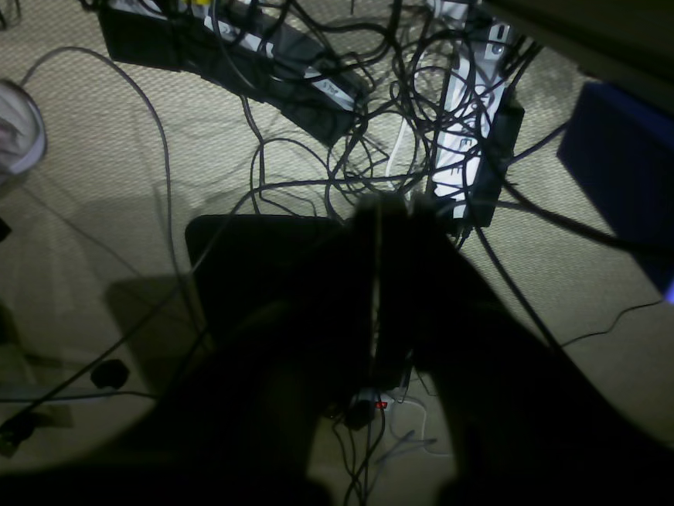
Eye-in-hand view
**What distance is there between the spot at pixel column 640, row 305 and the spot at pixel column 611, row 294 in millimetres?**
~90 mm

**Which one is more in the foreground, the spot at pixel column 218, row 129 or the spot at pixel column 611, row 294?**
the spot at pixel column 218, row 129

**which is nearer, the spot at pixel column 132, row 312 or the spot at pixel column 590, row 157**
the spot at pixel column 590, row 157

